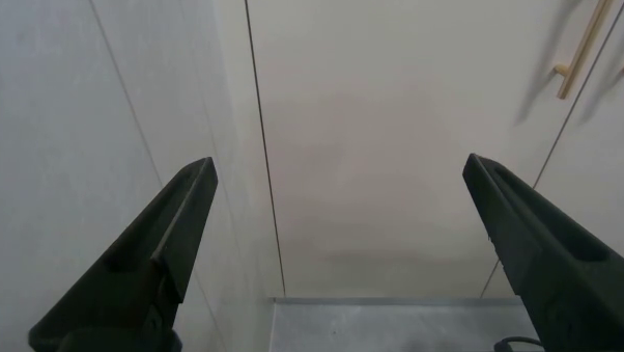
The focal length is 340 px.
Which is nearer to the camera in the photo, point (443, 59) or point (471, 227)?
point (443, 59)

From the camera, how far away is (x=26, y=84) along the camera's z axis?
0.133 meters

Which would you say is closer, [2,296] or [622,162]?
[2,296]

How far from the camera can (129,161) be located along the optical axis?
202 millimetres

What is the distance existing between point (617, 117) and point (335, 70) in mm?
376

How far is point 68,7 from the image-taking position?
153mm

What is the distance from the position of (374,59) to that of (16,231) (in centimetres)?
34.4

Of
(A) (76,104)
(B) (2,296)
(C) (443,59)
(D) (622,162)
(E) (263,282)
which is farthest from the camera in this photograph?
(E) (263,282)

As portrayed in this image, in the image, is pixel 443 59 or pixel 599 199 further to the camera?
pixel 599 199

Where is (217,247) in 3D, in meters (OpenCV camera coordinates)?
(-0.102, 0.077, 0.366)

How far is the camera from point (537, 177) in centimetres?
48.9

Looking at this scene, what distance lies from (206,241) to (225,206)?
66 millimetres

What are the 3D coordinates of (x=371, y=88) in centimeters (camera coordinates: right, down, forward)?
(7.1, -10.3, 40.0)

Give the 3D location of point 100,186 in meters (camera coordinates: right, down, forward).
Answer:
(-0.111, 0.005, 0.177)

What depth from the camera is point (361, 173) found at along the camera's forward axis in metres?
0.480

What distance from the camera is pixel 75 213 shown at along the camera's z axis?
0.161 m

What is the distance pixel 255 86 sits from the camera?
39.5 centimetres

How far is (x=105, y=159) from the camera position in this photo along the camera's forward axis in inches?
7.14

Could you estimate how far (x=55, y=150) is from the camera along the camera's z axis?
0.148 m

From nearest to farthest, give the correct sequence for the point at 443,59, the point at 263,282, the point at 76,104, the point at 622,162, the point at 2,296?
1. the point at 2,296
2. the point at 76,104
3. the point at 443,59
4. the point at 622,162
5. the point at 263,282

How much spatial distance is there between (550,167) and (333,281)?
40.6 centimetres

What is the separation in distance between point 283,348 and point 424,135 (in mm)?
527

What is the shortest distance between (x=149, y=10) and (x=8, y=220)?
0.154m
